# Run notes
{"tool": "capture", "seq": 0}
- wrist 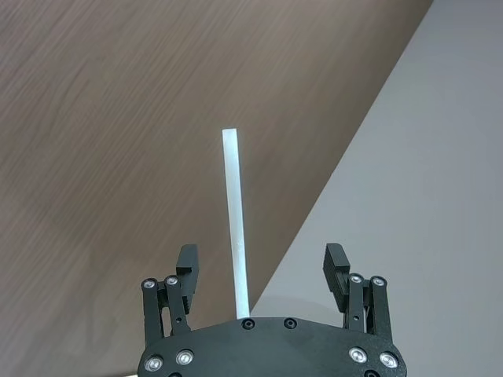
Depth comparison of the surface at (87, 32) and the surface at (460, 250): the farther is the surface at (460, 250).
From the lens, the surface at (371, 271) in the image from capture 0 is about 721 mm away.
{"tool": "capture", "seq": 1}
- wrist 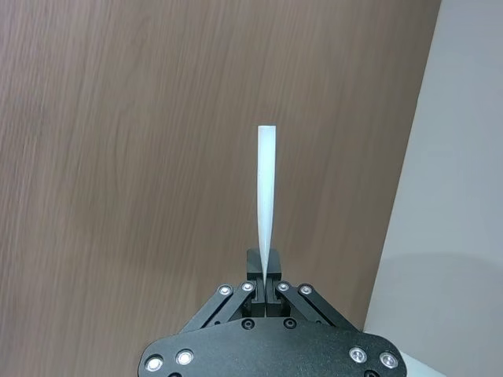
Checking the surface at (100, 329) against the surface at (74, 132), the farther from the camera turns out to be the surface at (100, 329).
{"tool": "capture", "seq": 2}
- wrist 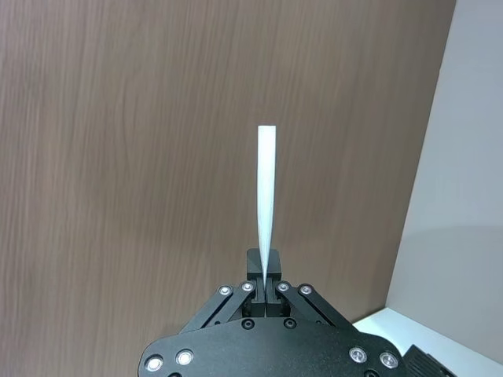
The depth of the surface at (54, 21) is 223 mm.
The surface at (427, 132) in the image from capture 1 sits 695 mm from the camera.
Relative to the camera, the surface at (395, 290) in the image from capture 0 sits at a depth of 688 mm.
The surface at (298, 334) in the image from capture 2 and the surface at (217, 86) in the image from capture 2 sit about 275 mm from each other.
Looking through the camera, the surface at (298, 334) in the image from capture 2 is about 94 mm away.
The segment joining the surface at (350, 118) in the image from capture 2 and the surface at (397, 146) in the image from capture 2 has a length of 184 mm.
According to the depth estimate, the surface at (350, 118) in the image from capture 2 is 484 mm from the camera.
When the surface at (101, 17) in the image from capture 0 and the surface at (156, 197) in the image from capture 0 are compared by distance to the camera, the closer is the surface at (101, 17) in the image from capture 0.
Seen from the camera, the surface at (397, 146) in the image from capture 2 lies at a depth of 609 mm.
